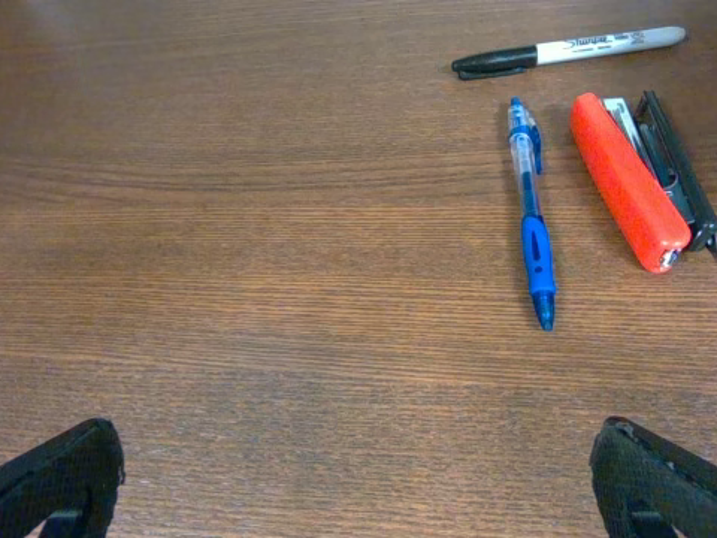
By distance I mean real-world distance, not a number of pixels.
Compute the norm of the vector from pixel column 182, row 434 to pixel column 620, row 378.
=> 7.3 inches
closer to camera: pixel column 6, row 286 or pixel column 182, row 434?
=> Pixel column 182, row 434
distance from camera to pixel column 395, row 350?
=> 8.5 inches
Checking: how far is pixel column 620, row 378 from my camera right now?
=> 7.6 inches
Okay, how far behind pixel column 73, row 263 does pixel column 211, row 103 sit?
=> 2.3 inches
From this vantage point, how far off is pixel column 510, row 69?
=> 11.7 inches
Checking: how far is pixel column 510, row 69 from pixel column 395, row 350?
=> 7.7 inches
